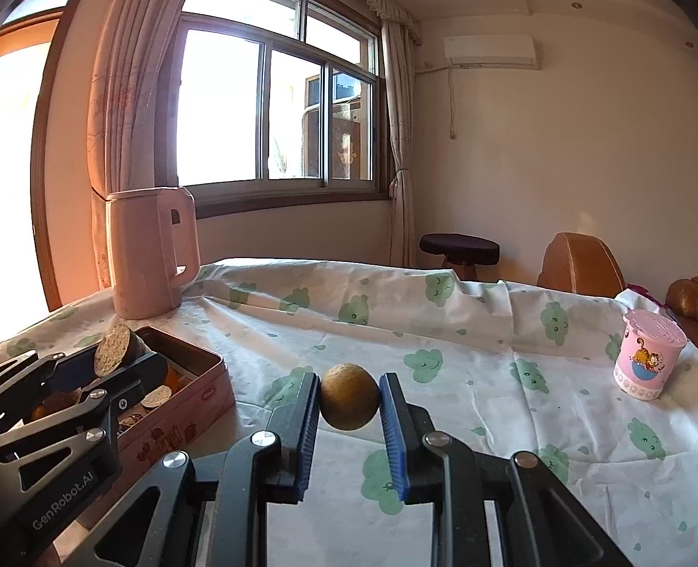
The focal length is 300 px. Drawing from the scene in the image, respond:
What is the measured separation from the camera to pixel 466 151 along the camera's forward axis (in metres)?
2.173

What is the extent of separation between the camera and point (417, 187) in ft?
8.156

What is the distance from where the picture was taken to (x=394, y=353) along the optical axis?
33.7cm

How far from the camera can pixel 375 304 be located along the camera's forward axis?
1.356 feet

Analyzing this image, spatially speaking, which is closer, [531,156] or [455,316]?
[455,316]

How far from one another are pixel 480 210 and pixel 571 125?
112.8 centimetres

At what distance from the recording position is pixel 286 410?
0.090m

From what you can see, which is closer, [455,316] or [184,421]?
[184,421]

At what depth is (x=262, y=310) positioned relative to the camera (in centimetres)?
42.1

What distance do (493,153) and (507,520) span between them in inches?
100.64

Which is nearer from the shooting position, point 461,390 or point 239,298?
point 461,390

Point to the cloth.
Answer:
(464, 359)

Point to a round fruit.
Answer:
(349, 396)

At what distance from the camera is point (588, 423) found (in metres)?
0.193

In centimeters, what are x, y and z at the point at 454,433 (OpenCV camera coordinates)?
(8.8, 12.3, 21.4)

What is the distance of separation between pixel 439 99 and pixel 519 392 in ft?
8.684

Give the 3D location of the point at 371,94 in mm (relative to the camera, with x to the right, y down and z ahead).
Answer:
(181, -1518, 2031)

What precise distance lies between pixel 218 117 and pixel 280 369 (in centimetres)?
142.4

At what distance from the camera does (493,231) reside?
2.210 meters
